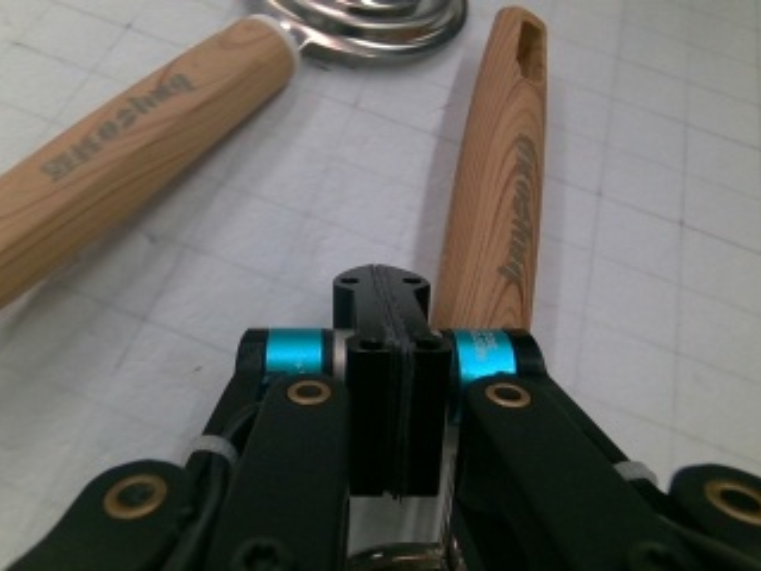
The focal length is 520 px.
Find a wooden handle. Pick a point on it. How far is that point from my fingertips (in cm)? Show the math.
Where the fingertips would meet: at (370, 319), depth ~ 11.4 cm
Wooden handle: at (89, 177), depth ~ 10.2 cm
Ahead = object depth - fingertip depth = 10.2 - 11.4 = -1.2 cm
Right of the fingertips ~ -5.7 cm
Down from the fingertips ~ -2.9 cm
Total distance = sqrt(ahead**2 + right**2 + down**2) = sqrt((-1.2)**2 + (-5.7)**2 + (-2.9)**2) = 6.5 cm
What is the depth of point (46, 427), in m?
0.10
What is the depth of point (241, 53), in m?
0.13
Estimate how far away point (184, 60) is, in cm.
12.1
